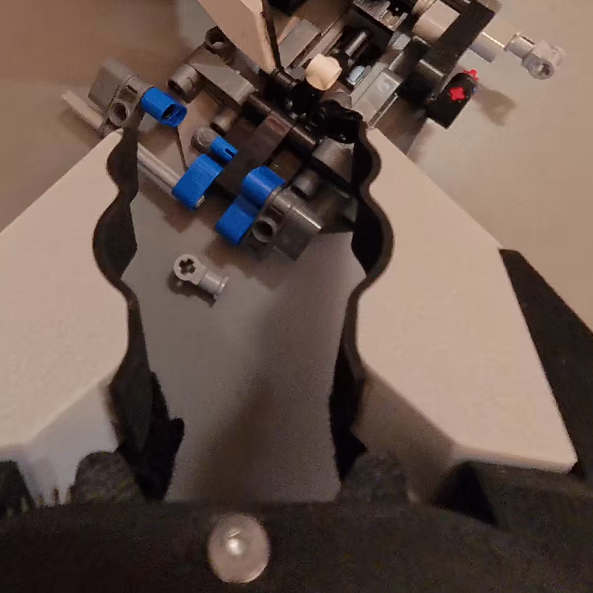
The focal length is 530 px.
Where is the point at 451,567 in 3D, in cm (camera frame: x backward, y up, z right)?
(-5.7, -2.3, 1.3)

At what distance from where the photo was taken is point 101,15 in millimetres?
156

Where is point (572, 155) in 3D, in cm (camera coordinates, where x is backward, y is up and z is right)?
(-17.1, 4.7, 8.6)

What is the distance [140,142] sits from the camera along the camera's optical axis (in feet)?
0.51

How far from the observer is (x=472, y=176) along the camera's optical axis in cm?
16.8

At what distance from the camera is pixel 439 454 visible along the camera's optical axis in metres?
0.07

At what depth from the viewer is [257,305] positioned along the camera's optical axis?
16.0cm

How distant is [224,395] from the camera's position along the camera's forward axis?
15.9 cm

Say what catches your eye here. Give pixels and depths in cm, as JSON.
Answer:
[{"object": "loose light-grey pin", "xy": [197, 275], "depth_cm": 15.1}, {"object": "blue connectors", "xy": [263, 186], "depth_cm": 13.9}]

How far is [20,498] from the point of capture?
6.5 cm

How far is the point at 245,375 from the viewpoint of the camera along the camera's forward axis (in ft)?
0.52
